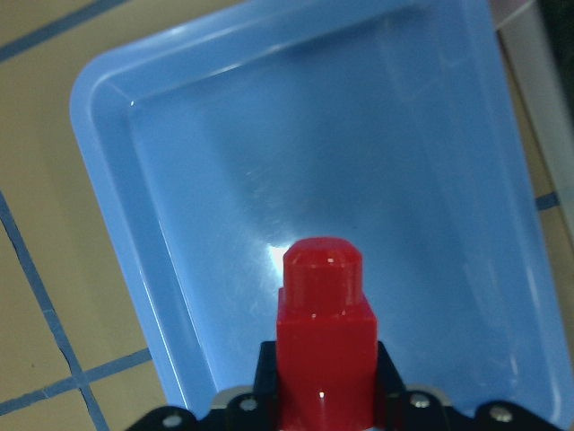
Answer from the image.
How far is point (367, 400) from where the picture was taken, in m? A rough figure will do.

0.13

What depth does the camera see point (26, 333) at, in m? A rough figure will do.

0.31

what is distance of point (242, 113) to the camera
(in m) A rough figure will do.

0.29

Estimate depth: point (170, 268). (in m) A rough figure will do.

0.29

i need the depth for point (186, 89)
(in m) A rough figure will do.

0.29

